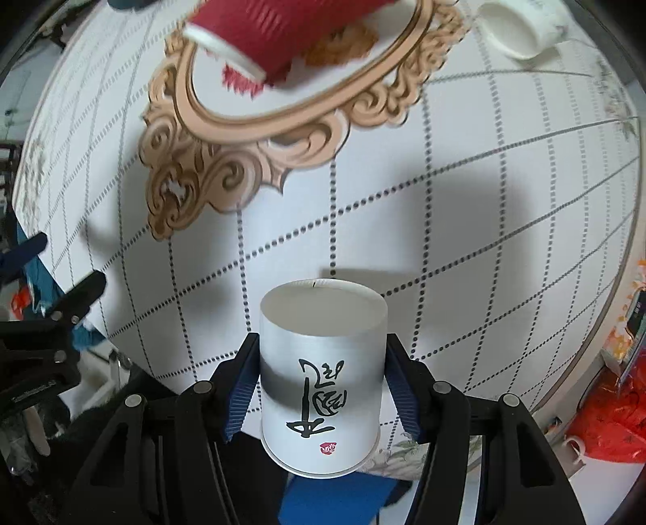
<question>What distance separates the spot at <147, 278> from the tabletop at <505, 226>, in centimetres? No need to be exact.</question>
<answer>About 26 centimeters.</answer>
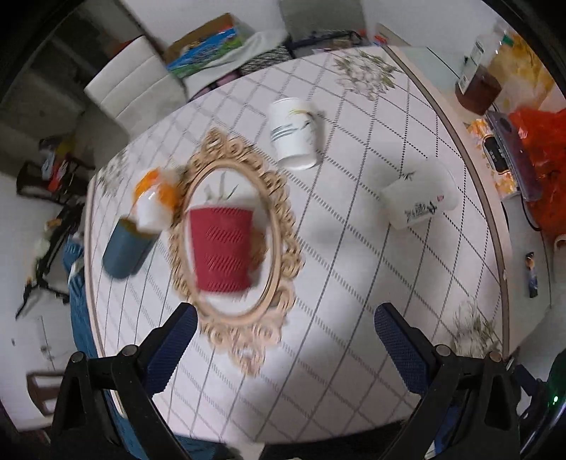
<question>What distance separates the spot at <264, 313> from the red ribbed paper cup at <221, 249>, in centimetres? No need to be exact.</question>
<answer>About 11 centimeters.</answer>
